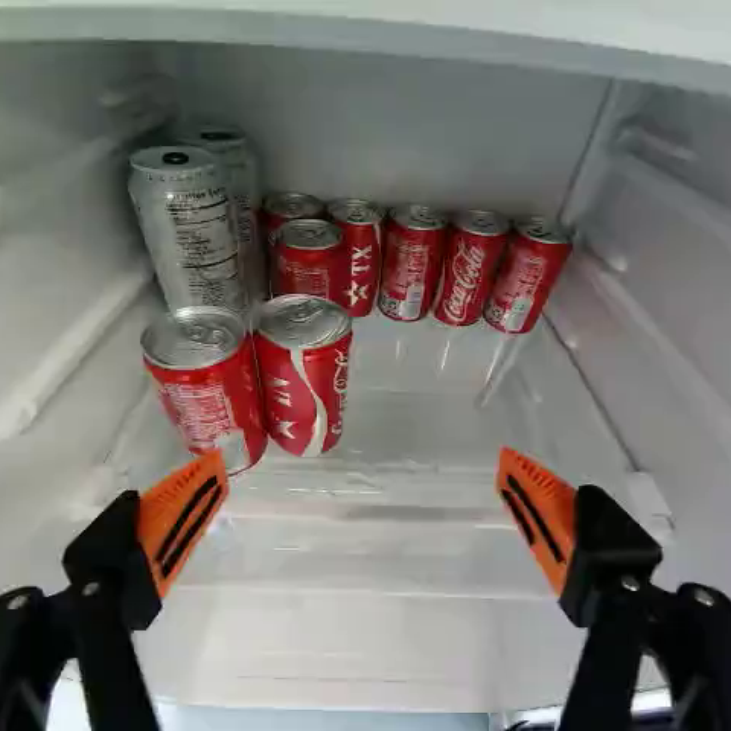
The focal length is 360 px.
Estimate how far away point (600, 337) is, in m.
0.32
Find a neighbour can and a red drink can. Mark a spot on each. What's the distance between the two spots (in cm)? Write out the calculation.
Neighbour can: pixel (416, 227), depth ≈ 32.1 cm
Red drink can: pixel (200, 358), depth ≈ 19.3 cm
Offset across the image ≈ 18.2 cm
Depth offset = 32.1 − 19.3 = 12.8 cm
Distance = √(offset across the image² + depth offset²) = √(18.2² + 12.8²) = 22.3 cm
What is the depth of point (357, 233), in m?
0.32
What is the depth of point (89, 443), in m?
0.23
